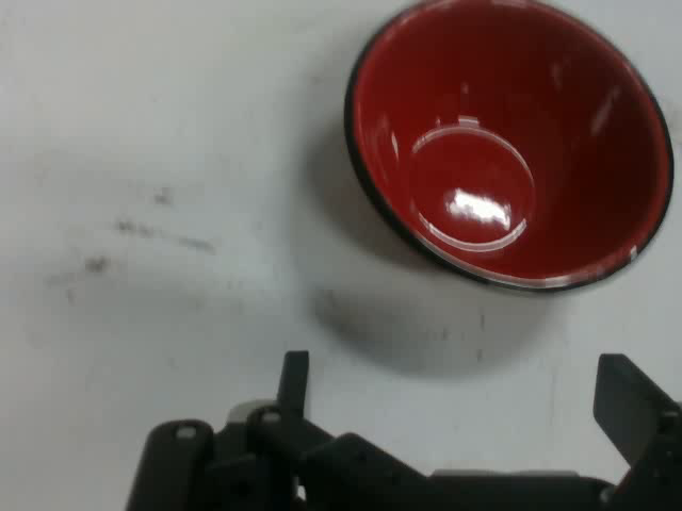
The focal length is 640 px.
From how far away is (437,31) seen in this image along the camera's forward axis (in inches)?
11.78

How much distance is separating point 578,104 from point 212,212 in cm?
18.2

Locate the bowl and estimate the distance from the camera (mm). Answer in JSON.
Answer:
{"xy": [509, 145], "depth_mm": 333}

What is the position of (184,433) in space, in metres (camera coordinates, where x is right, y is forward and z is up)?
(-0.029, 0.119, -0.033)

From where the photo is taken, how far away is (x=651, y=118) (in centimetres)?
28.9

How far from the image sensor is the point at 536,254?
11.71 inches

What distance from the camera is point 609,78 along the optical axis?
11.73 inches

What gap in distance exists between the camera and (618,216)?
287 millimetres

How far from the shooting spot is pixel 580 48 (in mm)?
299

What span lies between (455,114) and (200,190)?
5.25 inches

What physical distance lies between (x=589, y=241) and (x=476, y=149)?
0.08 m

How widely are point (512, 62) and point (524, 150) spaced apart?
0.04 meters

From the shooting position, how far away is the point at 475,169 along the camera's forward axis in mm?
328

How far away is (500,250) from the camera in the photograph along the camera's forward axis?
0.31m

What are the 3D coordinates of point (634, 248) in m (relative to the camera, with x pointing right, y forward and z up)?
(0.121, 0.270, 0.003)
